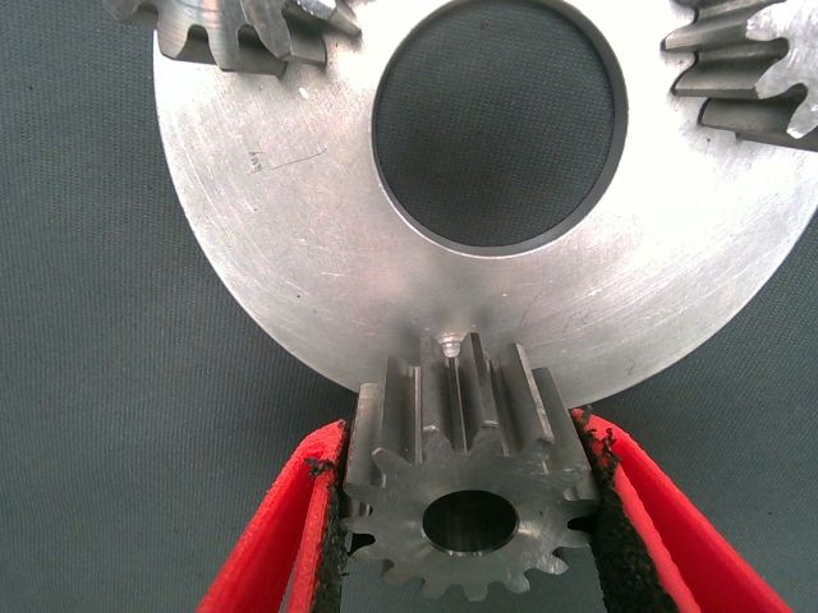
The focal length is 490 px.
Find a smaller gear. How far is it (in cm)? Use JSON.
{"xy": [468, 503], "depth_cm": 8.1}
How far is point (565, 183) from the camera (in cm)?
10.9
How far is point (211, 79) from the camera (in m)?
0.10
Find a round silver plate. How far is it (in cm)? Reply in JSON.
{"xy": [306, 254], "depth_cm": 11.2}
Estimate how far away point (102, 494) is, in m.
0.15
